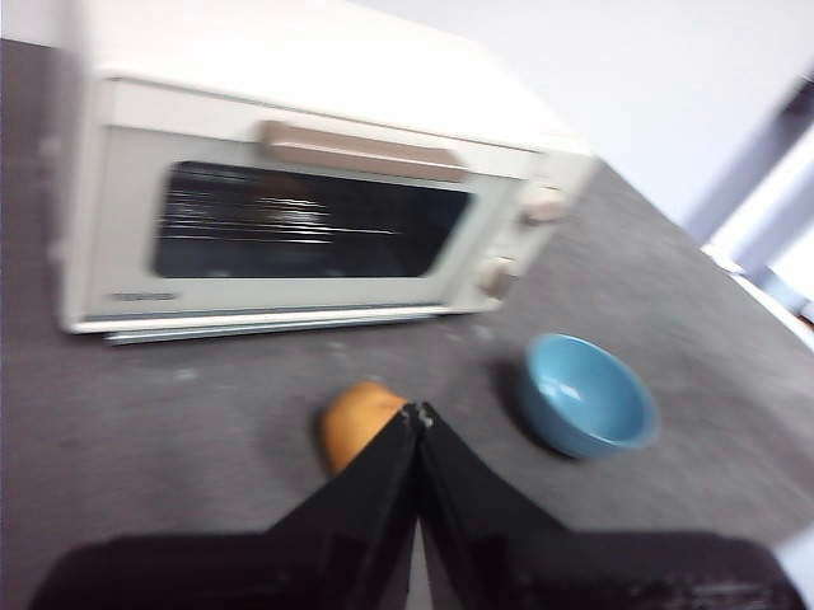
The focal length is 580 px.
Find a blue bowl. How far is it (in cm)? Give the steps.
Position in the image: (583, 400)
Endpoints: (520, 395), (650, 395)
Span in pixels = 650 - 520 = 130 px
True span ~ 12.0 cm
Distance = focal length * true span / span in pixels = 580 * 12.0 / 130 = 53.5 cm
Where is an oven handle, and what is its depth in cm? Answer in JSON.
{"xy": [289, 142], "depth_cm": 30.4}
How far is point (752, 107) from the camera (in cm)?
147.1
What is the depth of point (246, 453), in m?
0.380
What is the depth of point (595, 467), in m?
0.508
